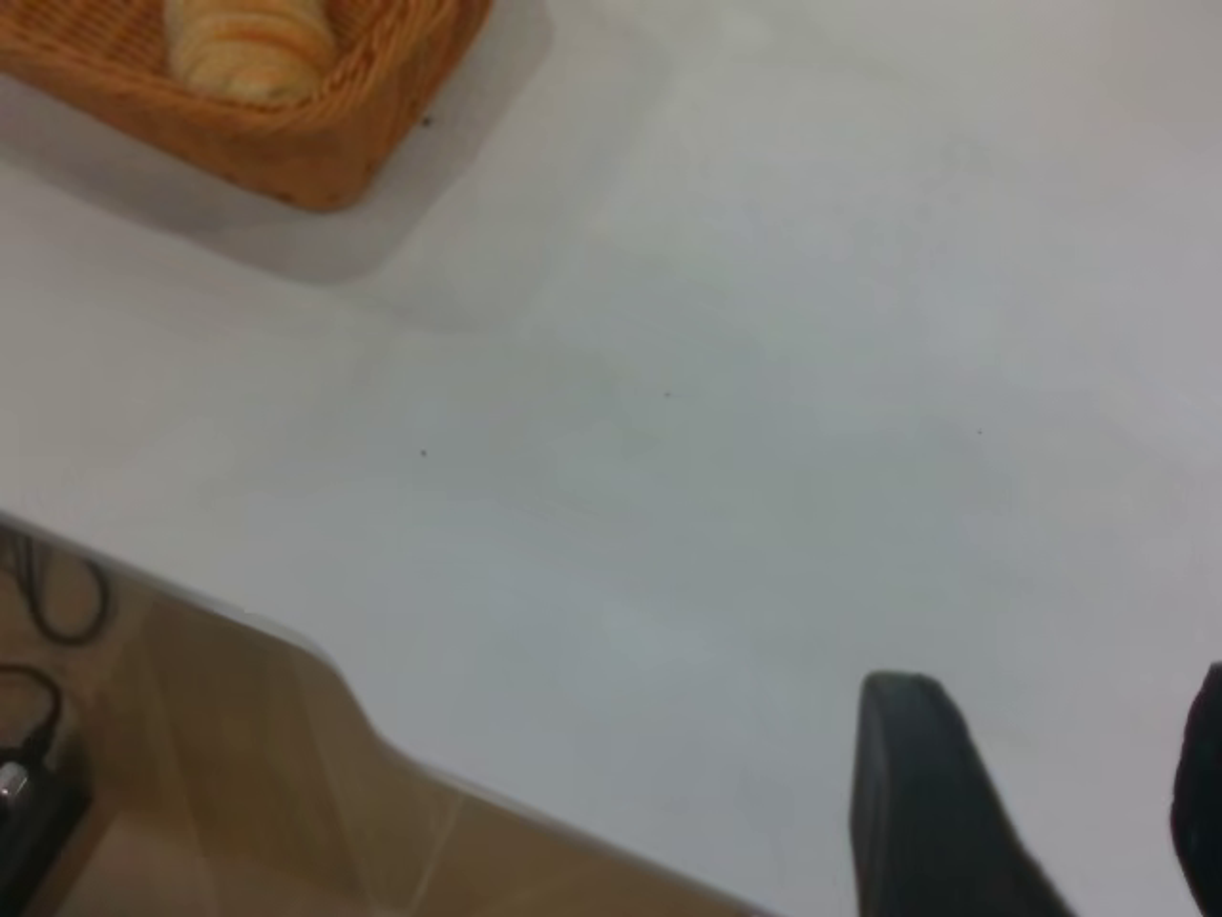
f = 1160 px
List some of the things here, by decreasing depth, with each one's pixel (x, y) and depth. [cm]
brown wicker basket: [428, 31]; 45.6 cm
bread roll: [262, 52]; 43.9 cm

